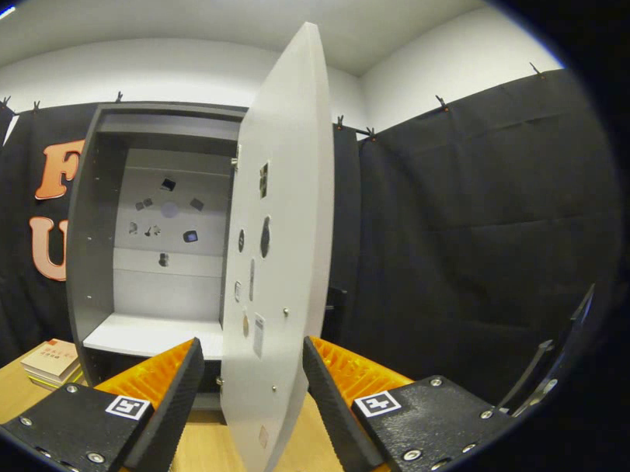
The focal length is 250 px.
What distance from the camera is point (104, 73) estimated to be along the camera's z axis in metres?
0.84

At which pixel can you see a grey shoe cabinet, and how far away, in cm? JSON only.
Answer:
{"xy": [95, 256], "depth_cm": 44.6}

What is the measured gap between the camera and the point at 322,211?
0.548 feet

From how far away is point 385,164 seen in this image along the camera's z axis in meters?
1.19

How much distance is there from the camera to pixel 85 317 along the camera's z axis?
14.44 inches

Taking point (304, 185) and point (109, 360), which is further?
point (109, 360)

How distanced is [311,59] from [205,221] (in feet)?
2.22

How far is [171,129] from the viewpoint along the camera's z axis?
429mm

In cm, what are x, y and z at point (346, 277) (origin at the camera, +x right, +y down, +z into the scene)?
(16.0, 22.8, 121.9)

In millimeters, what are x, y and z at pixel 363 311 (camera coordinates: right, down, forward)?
(254, 417, 1188)

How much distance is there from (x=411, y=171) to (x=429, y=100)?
2.476 ft

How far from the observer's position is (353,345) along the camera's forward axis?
1.19 metres

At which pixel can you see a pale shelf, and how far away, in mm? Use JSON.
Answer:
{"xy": [151, 334], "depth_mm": 493}

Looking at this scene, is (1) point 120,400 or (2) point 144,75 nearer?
(1) point 120,400

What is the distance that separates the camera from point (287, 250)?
0.20m

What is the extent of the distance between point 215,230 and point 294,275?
64.1cm

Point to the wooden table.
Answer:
[217,462]

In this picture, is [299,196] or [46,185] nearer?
[299,196]

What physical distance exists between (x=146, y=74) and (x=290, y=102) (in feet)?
5.25

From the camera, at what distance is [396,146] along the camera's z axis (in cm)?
113.0
